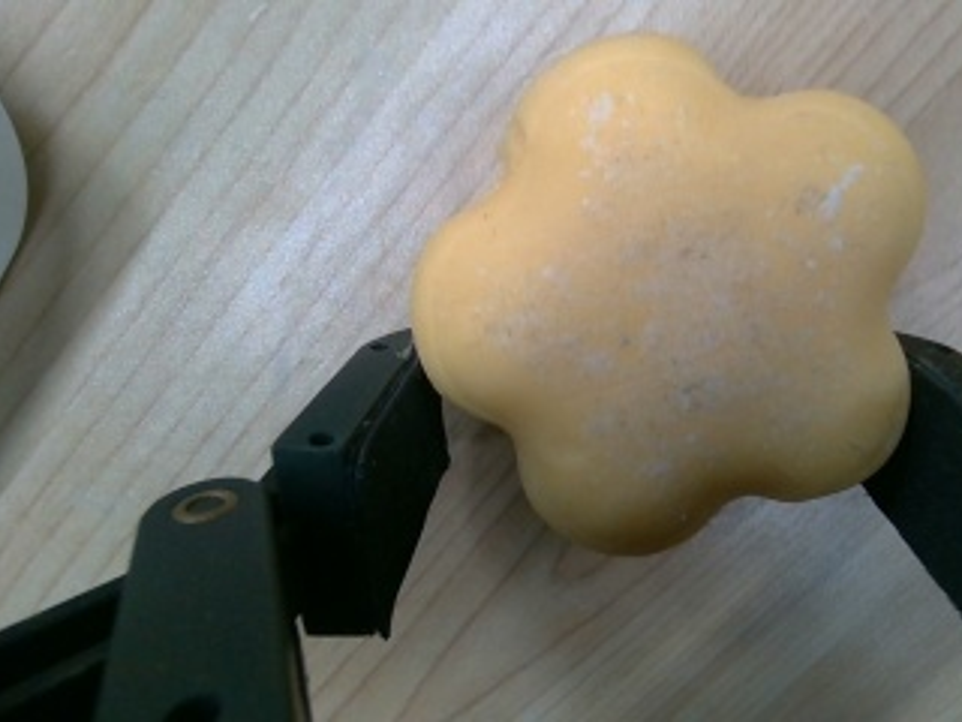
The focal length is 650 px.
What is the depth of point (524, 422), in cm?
7.1
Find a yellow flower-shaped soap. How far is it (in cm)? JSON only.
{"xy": [650, 296], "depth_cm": 6.7}
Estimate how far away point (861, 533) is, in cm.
11.5
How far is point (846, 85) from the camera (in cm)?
10.0
